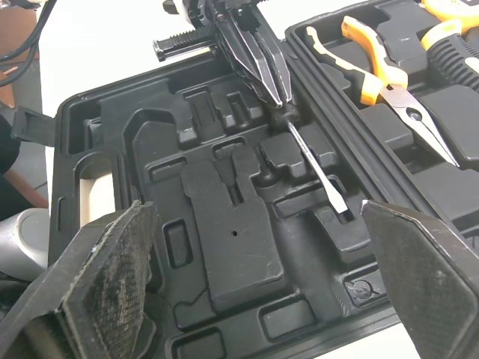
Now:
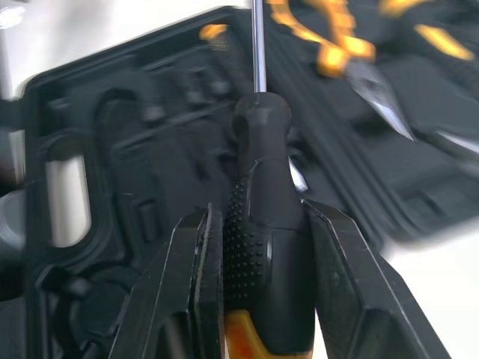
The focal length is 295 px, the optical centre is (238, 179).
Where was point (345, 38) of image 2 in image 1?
[380, 67]
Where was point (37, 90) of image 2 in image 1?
[70, 110]
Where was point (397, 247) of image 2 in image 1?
hidden
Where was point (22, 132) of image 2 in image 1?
[53, 149]
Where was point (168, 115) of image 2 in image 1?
[201, 137]
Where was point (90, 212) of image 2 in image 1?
hidden
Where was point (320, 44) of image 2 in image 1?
[356, 72]
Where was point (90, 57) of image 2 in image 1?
[125, 80]
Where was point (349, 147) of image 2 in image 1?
[392, 173]
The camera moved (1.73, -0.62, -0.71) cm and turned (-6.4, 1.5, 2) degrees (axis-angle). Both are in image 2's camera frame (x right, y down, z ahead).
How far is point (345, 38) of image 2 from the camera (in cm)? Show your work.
In image 1: (380, 67)
Lens distortion: small
Without the rotation = (380, 67) rotated by (6.4, -1.5, -2) degrees = (373, 24)
Parallax in x = 373 - 345 = 28 px
Pixels from centre = 373 - 238 = 135 px
Depth = (focal length * move right - pixels from centre * move ahead) / parallax = (295 * 1.73 - 135 * (-0.71)) / 28 = (510.35 - (-95.85)) / 28 = 606.2 / 28 = 21.7 cm
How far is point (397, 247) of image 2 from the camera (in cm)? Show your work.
In image 1: hidden, so can't triangulate
Depth by eye ≈ 16.0 cm
